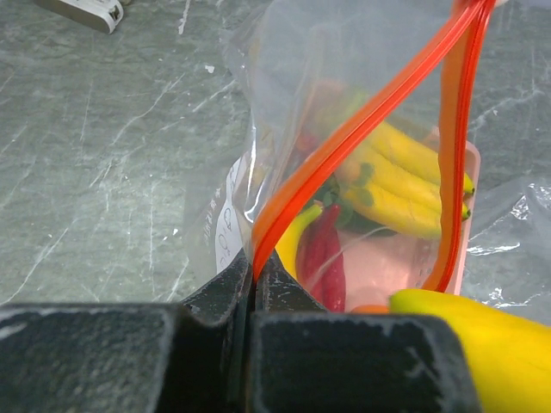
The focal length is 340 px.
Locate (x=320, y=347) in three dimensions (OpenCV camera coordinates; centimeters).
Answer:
(0.4, 1.3, 3.2)

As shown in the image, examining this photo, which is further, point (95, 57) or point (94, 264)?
point (95, 57)

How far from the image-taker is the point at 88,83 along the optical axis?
40.3cm

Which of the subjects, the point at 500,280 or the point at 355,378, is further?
the point at 500,280

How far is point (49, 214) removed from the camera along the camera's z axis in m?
0.352

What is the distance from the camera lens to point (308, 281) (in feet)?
1.185

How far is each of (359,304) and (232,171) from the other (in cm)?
21.3

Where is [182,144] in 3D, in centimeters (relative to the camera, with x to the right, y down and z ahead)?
(-11.1, -7.6, 40.3)

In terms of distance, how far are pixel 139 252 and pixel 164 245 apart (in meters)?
0.026

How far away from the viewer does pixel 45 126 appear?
14.85 inches

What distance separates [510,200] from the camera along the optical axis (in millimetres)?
474

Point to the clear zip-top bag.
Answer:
[284,77]

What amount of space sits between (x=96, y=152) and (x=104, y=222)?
8.3cm

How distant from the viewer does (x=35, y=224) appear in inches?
13.62

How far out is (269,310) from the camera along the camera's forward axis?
7.7 centimetres

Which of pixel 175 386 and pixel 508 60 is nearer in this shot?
pixel 175 386

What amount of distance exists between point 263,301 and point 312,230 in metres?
0.284

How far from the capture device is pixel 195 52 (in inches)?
17.51
